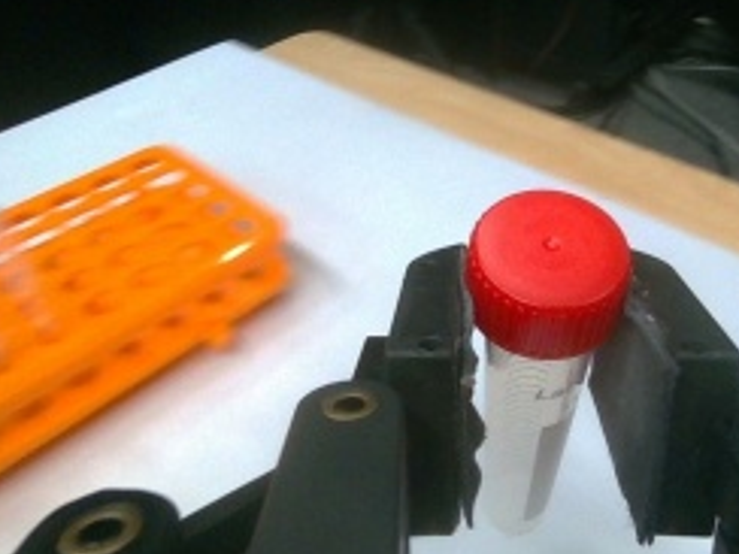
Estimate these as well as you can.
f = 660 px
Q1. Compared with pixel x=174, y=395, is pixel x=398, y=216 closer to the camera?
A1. No.

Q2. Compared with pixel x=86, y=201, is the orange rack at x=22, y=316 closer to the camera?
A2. Yes.

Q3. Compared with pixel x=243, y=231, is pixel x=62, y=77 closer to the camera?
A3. No.

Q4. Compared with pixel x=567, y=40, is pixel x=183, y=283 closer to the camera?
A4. Yes.

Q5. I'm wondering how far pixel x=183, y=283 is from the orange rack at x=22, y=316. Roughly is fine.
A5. Approximately 0.06 m.

